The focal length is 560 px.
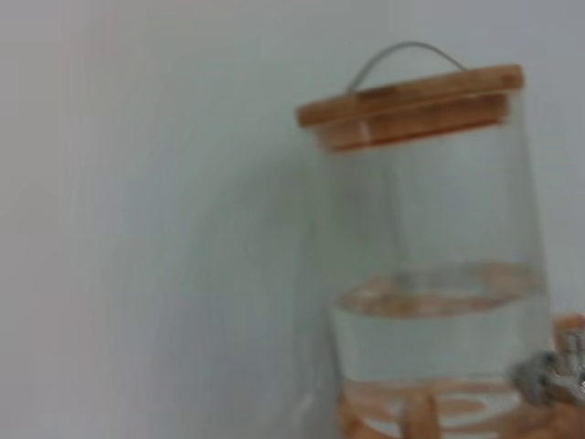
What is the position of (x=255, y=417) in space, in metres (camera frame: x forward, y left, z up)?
(0.439, 0.024, -0.154)

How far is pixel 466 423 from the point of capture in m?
0.352

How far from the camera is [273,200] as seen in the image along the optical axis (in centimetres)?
43.0

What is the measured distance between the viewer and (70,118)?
39.5 centimetres

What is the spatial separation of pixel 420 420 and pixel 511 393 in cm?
6.1

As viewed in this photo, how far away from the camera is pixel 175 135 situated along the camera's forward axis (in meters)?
0.411

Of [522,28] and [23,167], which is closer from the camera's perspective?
[23,167]

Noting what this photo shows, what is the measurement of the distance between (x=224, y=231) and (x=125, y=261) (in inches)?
2.94

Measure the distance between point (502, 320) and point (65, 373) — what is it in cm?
30.0

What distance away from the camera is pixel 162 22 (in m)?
0.403

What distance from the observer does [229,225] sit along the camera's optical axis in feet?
1.388

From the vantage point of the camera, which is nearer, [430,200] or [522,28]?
[430,200]

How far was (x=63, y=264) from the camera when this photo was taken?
1.308 ft

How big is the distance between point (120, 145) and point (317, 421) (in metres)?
0.266

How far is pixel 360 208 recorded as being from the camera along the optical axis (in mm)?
415

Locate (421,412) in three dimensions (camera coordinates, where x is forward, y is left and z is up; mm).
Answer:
(351, -85, -120)

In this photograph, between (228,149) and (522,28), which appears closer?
(228,149)

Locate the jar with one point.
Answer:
(430, 303)
